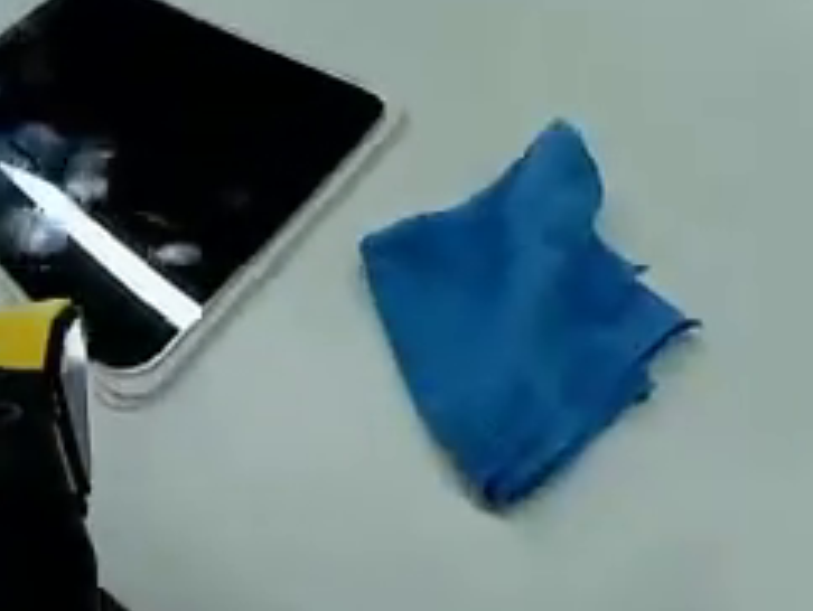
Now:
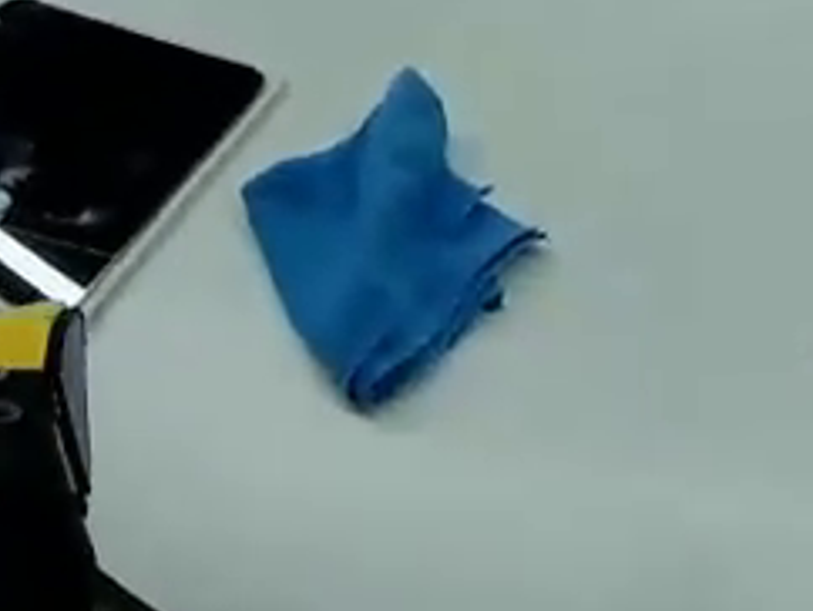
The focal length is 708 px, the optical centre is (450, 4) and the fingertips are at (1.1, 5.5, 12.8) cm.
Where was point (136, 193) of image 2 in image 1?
[232, 231]
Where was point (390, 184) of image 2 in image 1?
[544, 266]
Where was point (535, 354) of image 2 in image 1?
[685, 455]
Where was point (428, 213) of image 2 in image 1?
[578, 291]
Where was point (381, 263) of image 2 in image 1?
[529, 352]
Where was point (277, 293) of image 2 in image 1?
[398, 368]
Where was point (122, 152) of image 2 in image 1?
[219, 186]
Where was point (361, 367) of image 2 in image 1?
[504, 468]
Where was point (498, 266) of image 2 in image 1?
[653, 359]
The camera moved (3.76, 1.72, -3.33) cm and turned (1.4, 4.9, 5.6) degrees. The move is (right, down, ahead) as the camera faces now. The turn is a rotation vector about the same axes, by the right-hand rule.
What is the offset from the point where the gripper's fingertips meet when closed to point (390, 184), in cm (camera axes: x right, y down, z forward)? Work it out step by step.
Match in image 1: (544, 266)
Lens distortion: small
With the camera's turn undone = (544, 266) rotated by (-1.4, -4.9, -5.6) degrees = (509, 276)
Shift in x = 509 - 390 = 119 px
Pixels from centre = 509 - 450 = 59 px
Depth = (focal length × move right - pixels from centre × move ahead) / shift = (708 × 3.76 - 59 × (-3.33)) / 119 = (2662.08 - (-196.47)) / 119 = 2858.55 / 119 = 24.0 cm
Right of the camera ≈ -2.1 cm
Down from the camera ≈ 6.3 cm
Offset = (right, down, depth) - fingertips = (-2.1, 6.3, 24.0) - (1.1, 5.5, 12.8) = (-3.2, 0.8, 11.2) cm
Would closing now pinch that exact spot? no
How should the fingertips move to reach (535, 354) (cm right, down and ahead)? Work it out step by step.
Match in image 1: (685, 455)
Lens distortion: too large to triangulate
Depth by eye ≈ 19.8 cm
Right of the camera ≈ 2.6 cm
Down from the camera ≈ 10.8 cm
Offset = (right, down, depth) - fingertips = (2.6, 10.8, 19.8) - (1.1, 5.5, 12.8) = (1.5, 5.3, 7.0) cm
Would closing now pinch that exact spot? no
